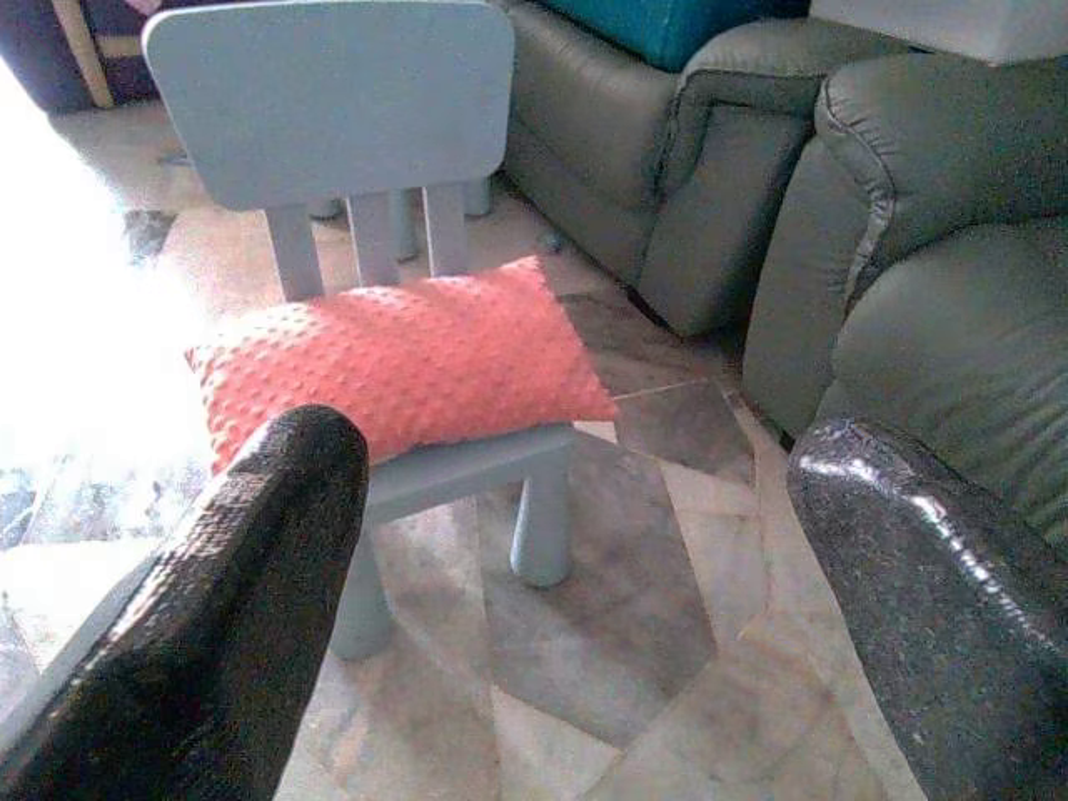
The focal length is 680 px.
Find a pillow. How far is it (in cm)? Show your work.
Pixel: (391, 359)
Opposite edges: (203, 406), (579, 336)
Size in pixels = √((579 - 203)² + (406 - 336)²) = 382 px
True size ≈ 40.8 cm
Distance = focal length · true size / size in pixels = 680 · 40.8 / 382 = 72.6 cm
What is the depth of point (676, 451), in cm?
117.0
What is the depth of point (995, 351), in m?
0.750
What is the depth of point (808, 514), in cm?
9.9
